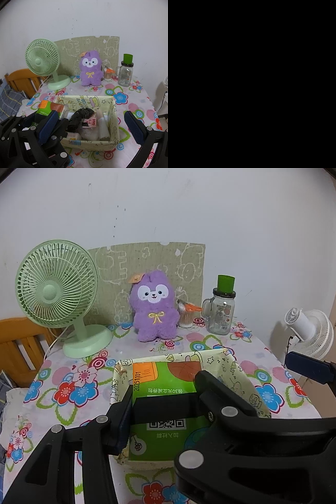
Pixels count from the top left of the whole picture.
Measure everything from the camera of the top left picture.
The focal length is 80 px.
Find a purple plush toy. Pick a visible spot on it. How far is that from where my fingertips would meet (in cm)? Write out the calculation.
Where the fingertips would meet: pixel (91, 110), depth: about 12.9 cm
Purple plush toy: pixel (90, 69), depth: about 44.2 cm
Ahead = object depth - fingertip depth = 44.2 - 12.9 = 31.3 cm
Right of the fingertips: about -0.2 cm
Down from the fingertips: about -14.2 cm
Straight-line distance = sqrt(ahead^2 + right^2 + down^2) = sqrt(31.3^2 + (-0.2)^2 + (-14.2)^2) = 34.4 cm
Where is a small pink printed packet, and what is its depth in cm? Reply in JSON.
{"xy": [90, 121], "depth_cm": 23.3}
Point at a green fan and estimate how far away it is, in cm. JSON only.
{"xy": [42, 58], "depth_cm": 31.1}
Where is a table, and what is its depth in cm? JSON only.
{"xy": [136, 103], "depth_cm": 33.7}
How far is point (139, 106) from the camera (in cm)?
32.1
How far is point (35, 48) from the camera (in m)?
0.281
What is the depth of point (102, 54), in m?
0.497
